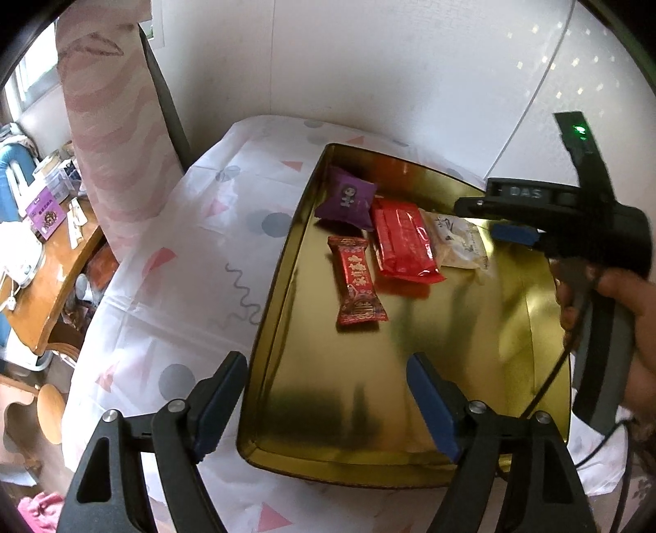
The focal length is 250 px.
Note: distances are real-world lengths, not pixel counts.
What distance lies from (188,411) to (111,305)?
0.182 metres

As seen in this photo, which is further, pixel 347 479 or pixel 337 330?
pixel 337 330

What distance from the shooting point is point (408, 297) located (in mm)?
213

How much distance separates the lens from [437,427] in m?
0.075

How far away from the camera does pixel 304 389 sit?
0.166 meters

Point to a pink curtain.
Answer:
(111, 123)

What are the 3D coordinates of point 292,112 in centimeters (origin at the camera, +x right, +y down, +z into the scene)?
(-5.5, -28.3, 34.0)

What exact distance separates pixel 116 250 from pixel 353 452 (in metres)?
0.478

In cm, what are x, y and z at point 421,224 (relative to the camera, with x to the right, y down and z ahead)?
(9.7, -6.1, 23.8)

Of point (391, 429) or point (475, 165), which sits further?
point (475, 165)

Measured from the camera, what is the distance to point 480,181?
337 millimetres

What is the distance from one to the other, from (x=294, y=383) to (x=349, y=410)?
0.044 metres

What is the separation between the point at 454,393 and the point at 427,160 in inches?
14.18

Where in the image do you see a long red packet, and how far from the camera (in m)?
[404, 242], 0.222 m

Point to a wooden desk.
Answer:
(45,279)

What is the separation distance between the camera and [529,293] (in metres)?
0.228

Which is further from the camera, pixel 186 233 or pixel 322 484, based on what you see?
pixel 186 233

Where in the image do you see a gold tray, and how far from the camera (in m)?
(410,414), 0.165 m

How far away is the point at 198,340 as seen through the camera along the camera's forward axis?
171 mm

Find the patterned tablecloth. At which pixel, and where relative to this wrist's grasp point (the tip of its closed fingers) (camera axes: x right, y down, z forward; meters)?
[185, 263], offset (-0.125, -0.054, 0.068)

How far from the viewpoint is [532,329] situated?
0.212 metres

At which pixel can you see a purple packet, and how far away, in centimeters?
[347,199], 22.0 centimeters

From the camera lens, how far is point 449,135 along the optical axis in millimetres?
309
